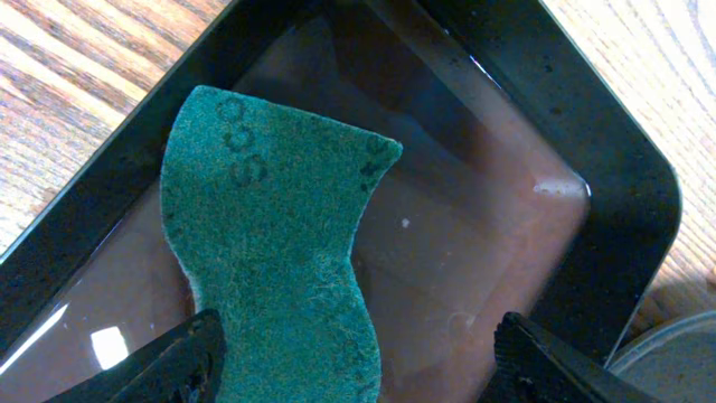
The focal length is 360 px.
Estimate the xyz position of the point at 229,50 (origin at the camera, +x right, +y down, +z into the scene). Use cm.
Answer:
(-4.2, -4.8, 11.5)

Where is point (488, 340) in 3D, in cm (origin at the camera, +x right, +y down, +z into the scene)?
(6.2, 6.8, 17.7)

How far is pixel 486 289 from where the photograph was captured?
17.5 cm

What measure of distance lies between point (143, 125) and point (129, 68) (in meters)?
0.042

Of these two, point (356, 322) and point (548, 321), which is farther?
point (548, 321)

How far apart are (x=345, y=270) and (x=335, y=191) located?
0.087 feet

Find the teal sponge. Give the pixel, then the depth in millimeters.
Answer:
[269,234], 111 millimeters

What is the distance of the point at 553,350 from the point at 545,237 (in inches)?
5.03

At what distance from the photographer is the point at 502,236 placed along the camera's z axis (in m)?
0.177

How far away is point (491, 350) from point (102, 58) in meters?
0.202

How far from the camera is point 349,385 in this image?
0.407 ft

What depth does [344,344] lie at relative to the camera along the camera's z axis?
4.81 inches

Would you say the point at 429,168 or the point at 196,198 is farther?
the point at 429,168

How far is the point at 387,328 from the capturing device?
0.159 meters

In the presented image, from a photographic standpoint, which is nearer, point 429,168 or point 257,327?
point 257,327

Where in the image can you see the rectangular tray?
[627, 202]

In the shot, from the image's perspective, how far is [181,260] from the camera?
0.352ft

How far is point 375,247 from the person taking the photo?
0.156 metres

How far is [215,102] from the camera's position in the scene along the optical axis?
10.5 centimetres
